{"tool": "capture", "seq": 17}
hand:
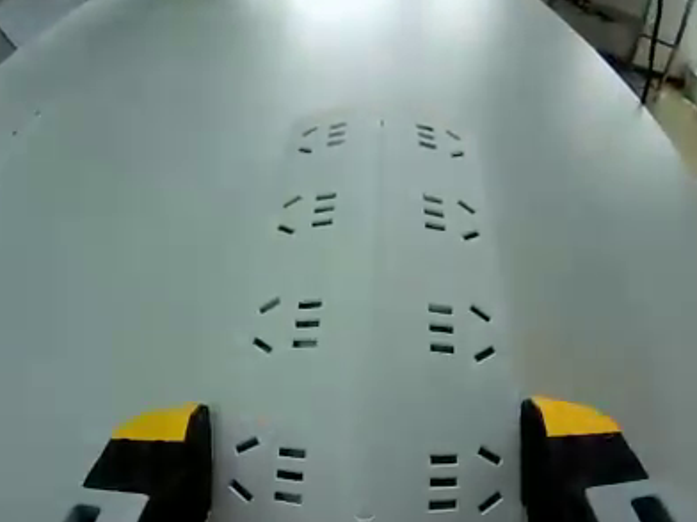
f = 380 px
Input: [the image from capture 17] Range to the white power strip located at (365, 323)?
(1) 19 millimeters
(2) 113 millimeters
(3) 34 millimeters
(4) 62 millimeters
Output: (2) 113 millimeters
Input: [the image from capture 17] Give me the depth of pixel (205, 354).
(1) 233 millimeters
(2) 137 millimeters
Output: (2) 137 millimeters
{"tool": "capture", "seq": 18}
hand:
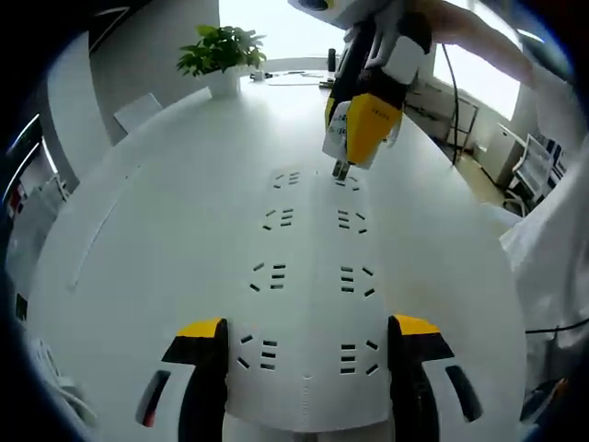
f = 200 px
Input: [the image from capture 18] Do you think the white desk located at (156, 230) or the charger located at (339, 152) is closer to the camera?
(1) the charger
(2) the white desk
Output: (1) the charger
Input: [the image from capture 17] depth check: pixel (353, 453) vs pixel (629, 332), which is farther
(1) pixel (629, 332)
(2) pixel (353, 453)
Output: (1) pixel (629, 332)
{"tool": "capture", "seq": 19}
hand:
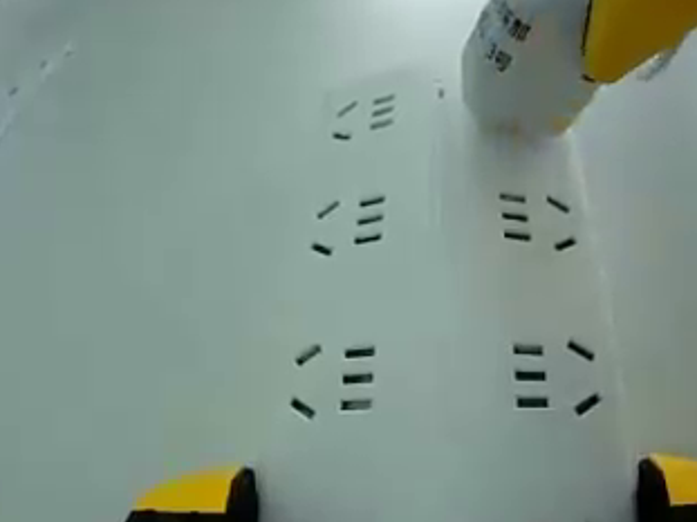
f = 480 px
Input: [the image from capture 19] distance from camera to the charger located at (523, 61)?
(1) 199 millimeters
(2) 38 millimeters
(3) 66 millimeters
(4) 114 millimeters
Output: (4) 114 millimeters
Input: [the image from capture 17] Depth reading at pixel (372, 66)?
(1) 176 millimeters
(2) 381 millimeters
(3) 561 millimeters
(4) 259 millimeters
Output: (4) 259 millimeters
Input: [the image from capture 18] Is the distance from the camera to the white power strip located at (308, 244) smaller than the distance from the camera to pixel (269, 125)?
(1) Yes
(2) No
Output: (1) Yes
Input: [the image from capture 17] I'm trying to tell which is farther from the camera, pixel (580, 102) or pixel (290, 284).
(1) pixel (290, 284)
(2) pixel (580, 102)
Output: (2) pixel (580, 102)
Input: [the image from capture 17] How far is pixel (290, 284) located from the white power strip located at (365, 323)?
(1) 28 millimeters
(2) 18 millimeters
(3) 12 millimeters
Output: (1) 28 millimeters
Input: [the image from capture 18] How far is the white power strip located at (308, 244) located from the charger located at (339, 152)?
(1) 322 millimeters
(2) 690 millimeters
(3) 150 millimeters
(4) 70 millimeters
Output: (4) 70 millimeters
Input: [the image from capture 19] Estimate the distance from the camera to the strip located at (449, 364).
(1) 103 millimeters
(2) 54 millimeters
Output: (1) 103 millimeters
